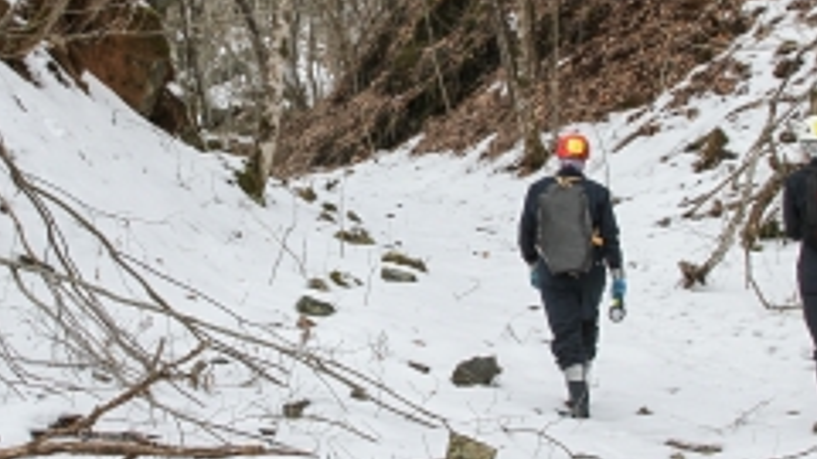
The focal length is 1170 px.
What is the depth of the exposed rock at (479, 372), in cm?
827.3
